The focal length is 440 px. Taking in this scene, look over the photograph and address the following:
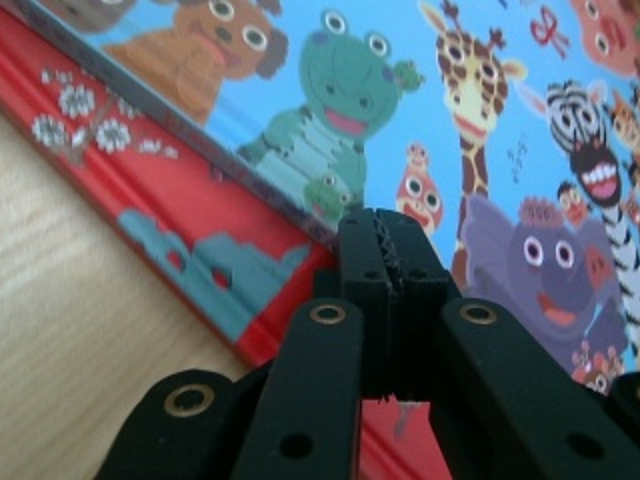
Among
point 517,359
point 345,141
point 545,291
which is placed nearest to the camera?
point 517,359

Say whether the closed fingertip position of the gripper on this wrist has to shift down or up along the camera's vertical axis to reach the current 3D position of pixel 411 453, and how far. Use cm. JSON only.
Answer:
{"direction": "down", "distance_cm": 5.1}

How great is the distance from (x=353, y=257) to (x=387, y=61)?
7.8cm

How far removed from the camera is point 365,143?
119 millimetres

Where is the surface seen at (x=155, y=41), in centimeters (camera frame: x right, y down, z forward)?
(-4.1, -4.9, 10.8)

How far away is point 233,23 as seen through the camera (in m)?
0.104

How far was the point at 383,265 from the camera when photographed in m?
0.083

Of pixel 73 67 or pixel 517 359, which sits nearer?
pixel 517 359

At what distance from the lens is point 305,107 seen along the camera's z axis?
109 millimetres

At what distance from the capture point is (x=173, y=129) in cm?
9.5

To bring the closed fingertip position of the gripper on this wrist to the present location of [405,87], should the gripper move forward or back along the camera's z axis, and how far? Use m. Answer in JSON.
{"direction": "forward", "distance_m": 0.024}

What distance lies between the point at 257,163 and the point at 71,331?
0.054 m

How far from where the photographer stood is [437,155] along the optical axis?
135 mm

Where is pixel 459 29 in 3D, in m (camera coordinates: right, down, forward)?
(0.052, -0.079, 0.161)

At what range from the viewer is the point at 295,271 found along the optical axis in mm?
101

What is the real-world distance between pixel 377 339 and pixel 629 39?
0.241m

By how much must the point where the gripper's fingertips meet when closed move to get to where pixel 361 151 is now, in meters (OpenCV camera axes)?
(-0.002, -0.026, 0.006)

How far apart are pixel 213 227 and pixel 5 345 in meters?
0.048

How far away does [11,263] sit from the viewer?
0.093 m

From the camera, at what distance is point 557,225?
0.533ft

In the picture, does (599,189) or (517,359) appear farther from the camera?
(599,189)

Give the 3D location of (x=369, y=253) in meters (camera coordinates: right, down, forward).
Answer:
(0.010, 0.003, 0.087)

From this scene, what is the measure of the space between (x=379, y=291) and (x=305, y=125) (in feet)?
0.166

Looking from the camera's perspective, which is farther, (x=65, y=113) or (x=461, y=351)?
(x=65, y=113)

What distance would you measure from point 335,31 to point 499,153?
0.243 ft

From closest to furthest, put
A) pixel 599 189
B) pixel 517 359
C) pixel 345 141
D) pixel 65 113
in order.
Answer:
pixel 517 359 < pixel 65 113 < pixel 345 141 < pixel 599 189

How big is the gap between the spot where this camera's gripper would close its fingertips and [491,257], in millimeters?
50
